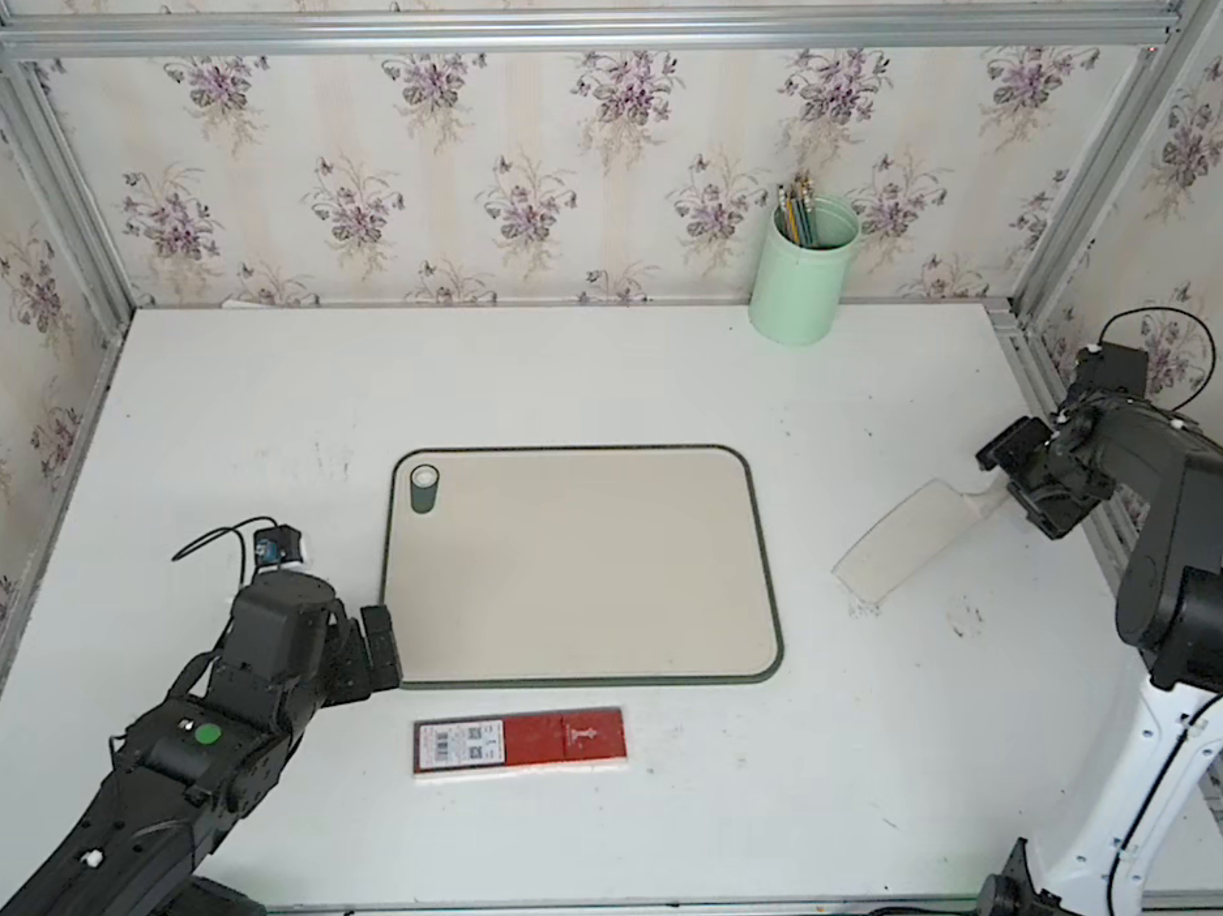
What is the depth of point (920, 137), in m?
1.10
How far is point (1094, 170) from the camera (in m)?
1.11
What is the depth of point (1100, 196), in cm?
112.1
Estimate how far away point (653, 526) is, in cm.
101.0
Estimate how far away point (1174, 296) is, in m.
1.03
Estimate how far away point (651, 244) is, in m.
1.21
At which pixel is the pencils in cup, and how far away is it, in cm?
(794, 214), 111.0 cm
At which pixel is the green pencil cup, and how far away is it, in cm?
(796, 295), 114.4 cm
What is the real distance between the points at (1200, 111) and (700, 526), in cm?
66.9
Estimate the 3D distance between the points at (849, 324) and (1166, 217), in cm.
35.7
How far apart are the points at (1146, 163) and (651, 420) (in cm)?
61.6
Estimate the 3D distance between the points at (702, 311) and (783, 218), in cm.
17.2
